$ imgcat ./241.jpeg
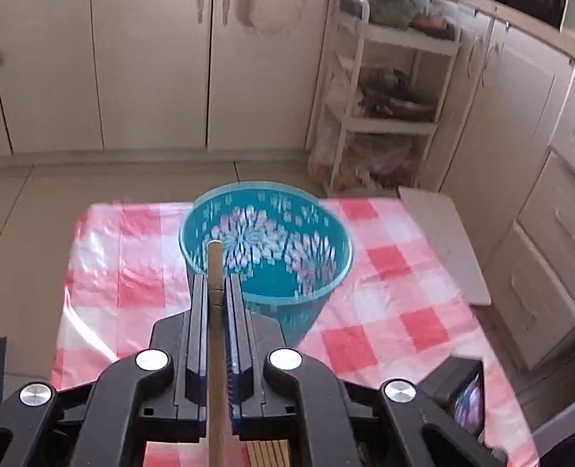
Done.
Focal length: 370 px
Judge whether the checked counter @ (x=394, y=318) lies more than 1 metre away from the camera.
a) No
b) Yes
a) No
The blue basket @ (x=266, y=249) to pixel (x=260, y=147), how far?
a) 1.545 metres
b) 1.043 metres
b) 1.043 metres
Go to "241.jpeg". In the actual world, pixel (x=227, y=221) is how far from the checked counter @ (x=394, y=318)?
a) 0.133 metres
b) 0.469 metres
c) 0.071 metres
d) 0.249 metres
d) 0.249 metres
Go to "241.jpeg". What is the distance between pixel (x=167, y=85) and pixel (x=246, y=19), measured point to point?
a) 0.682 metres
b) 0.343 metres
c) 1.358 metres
b) 0.343 metres
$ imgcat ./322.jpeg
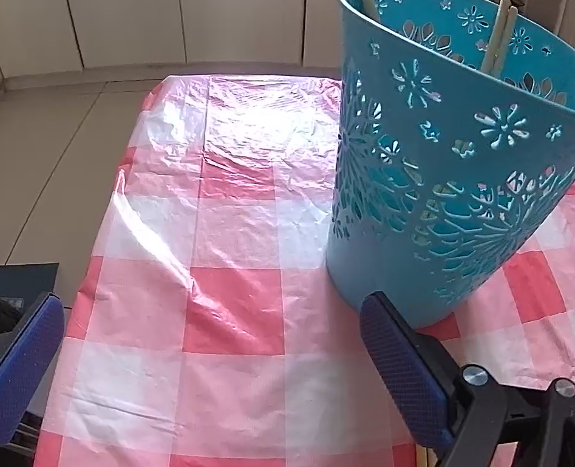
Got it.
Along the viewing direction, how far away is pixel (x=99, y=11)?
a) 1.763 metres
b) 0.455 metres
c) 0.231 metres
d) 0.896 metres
d) 0.896 metres
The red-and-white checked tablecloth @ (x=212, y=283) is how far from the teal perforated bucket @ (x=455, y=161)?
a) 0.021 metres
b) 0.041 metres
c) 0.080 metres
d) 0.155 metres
d) 0.155 metres
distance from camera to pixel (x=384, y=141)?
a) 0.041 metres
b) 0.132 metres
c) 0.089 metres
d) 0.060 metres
b) 0.132 metres
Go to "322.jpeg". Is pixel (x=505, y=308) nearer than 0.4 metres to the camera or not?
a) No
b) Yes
b) Yes
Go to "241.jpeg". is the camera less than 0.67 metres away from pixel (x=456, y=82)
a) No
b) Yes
a) No
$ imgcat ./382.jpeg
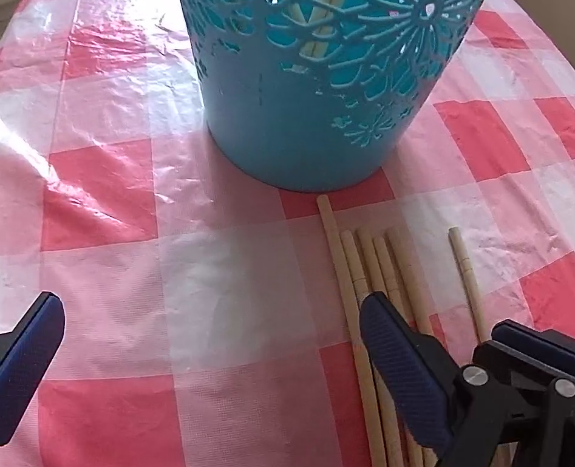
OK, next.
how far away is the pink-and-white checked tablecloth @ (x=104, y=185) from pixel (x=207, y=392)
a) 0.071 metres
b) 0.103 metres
b) 0.103 metres
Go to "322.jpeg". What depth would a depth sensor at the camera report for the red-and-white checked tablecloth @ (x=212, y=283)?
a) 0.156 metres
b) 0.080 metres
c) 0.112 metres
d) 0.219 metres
d) 0.219 metres
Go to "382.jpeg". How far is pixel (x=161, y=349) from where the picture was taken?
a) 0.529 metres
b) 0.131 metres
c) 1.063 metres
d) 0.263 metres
b) 0.131 metres
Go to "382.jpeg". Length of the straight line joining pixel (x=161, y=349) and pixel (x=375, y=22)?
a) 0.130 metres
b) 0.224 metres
a) 0.130 metres
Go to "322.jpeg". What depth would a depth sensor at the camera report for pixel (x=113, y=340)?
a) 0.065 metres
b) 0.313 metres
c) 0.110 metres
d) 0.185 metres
d) 0.185 metres
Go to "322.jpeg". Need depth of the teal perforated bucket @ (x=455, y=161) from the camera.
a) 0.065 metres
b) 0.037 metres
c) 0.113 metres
c) 0.113 metres
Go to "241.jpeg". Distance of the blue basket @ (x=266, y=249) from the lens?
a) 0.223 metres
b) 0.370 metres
b) 0.370 metres
